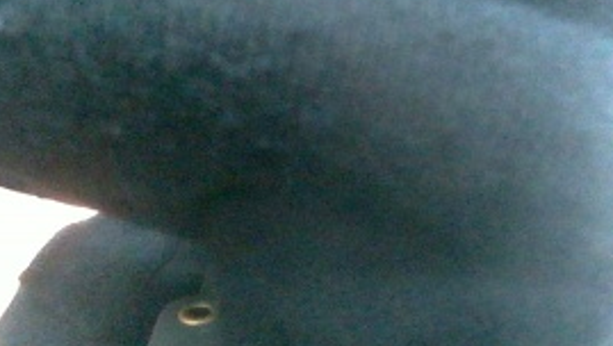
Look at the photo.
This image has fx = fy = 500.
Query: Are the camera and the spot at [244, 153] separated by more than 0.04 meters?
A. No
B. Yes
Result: B
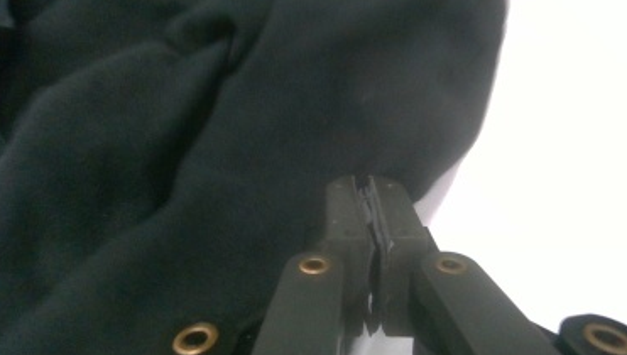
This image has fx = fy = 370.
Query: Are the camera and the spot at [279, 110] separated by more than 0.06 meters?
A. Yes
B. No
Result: A
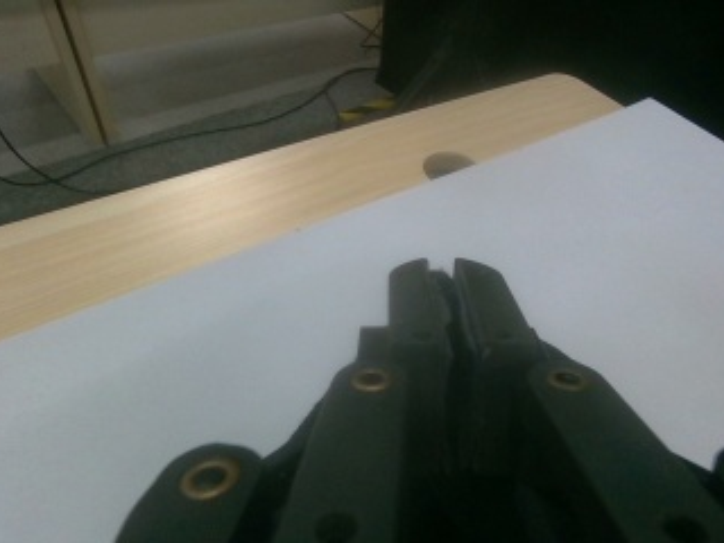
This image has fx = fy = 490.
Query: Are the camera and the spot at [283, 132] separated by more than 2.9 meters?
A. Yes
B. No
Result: B
